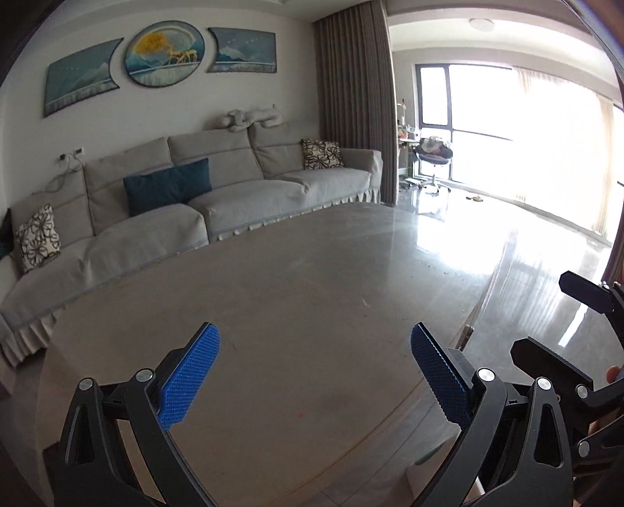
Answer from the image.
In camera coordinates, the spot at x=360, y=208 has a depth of 0.93 metres.
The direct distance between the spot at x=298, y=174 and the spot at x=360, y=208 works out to 1.09 metres.
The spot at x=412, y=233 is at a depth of 0.69 metres.
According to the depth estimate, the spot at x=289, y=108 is 2.21 metres from the camera.
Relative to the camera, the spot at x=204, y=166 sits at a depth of 1.50 metres.
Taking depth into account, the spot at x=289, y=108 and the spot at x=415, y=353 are 2.71 metres apart.
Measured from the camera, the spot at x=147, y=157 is 1.35 metres away.
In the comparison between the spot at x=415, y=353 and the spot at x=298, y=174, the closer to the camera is the spot at x=415, y=353.
